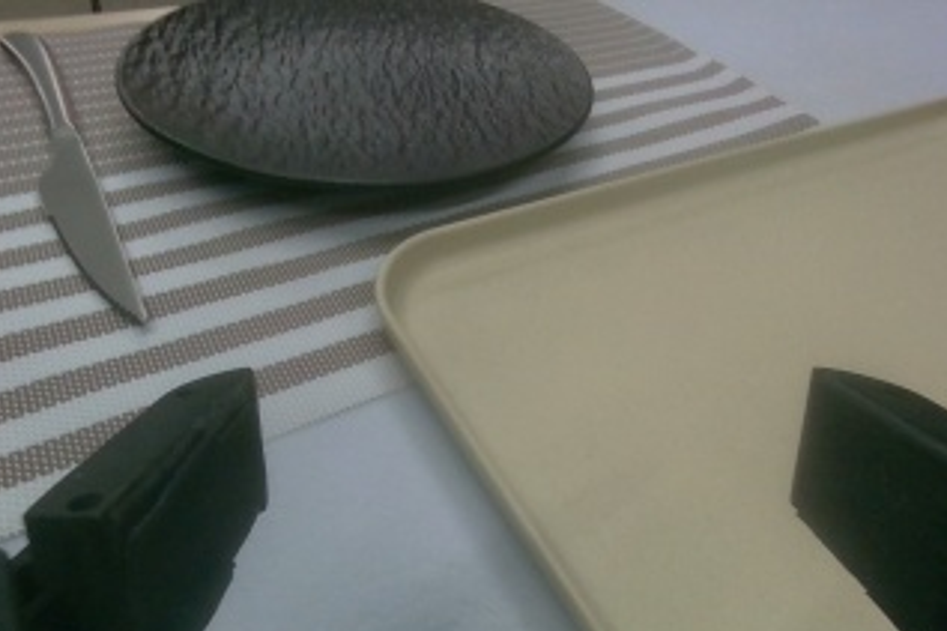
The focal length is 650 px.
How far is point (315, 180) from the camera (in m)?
0.23
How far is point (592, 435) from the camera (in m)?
0.19
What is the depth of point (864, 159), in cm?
32.0
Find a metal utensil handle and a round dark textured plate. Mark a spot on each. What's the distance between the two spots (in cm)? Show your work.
Metal utensil handle: at (25, 43), depth ≈ 31.7 cm
Round dark textured plate: at (371, 94), depth ≈ 29.9 cm
Offset across the image ≈ 17.7 cm
Depth offset = 31.7 − 29.9 = 1.8 cm
Distance = √(offset across the image² + depth offset²) = √(17.7² + 1.8²) = 17.8 cm
